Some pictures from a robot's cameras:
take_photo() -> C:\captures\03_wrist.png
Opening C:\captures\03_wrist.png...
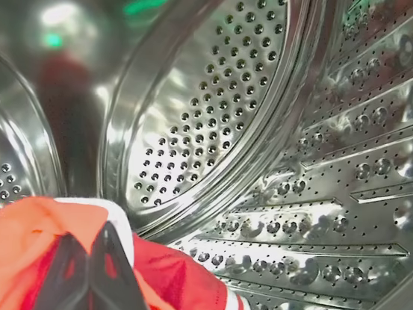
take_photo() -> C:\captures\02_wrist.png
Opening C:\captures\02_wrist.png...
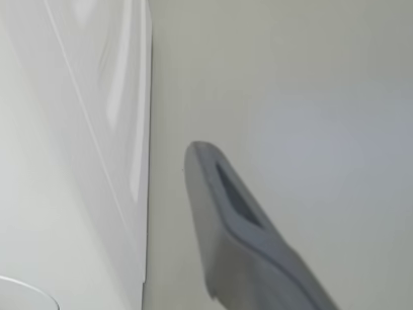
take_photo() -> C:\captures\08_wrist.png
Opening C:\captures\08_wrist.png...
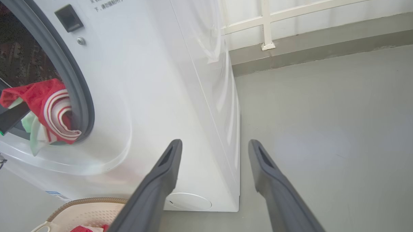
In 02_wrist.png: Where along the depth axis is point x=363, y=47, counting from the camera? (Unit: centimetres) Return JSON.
{"estimate_cm": 59}
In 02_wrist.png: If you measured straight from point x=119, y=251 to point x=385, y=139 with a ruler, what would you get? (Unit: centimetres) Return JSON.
{"estimate_cm": 30}
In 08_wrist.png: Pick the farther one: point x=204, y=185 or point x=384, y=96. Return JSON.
{"estimate": "point x=384, y=96"}
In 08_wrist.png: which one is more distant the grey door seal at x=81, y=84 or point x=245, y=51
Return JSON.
{"estimate": "point x=245, y=51"}
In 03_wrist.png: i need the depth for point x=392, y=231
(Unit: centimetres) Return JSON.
{"estimate_cm": 32}
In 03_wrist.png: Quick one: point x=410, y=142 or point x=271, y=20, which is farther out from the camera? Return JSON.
{"estimate": "point x=271, y=20"}
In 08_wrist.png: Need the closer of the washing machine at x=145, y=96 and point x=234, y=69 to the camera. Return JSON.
{"estimate": "washing machine at x=145, y=96"}
